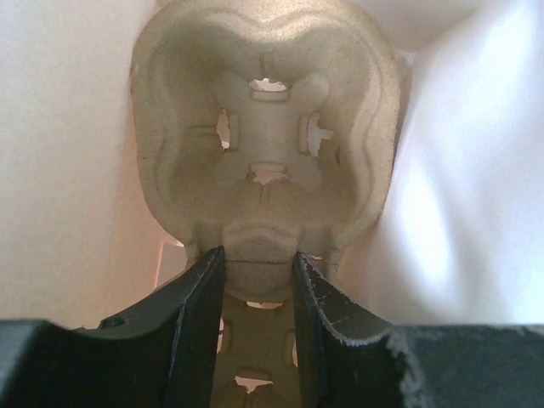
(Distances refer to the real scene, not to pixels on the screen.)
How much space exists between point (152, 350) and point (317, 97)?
125 mm

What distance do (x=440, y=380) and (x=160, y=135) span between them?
13.5 centimetres

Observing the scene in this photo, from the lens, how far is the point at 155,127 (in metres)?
0.139

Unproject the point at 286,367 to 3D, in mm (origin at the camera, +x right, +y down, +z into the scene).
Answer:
(4, 73, 150)

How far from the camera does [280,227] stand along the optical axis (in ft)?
0.470

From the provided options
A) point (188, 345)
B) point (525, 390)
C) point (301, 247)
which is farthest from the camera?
point (301, 247)

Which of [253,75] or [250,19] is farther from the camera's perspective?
[253,75]

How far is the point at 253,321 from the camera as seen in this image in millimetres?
146

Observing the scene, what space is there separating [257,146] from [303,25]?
0.057 meters

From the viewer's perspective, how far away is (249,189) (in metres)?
0.161

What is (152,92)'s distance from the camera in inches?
5.32

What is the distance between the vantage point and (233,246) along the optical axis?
142mm

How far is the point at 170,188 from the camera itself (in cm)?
14.6

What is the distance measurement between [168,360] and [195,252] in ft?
0.258

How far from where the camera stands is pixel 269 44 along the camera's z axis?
0.431 feet

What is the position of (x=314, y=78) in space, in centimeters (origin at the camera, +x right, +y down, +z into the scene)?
(1.6, -5.7, 14.6)

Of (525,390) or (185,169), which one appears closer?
(525,390)

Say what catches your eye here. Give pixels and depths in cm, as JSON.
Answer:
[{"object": "cardboard cup carrier", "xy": [263, 153], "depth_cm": 16.2}]
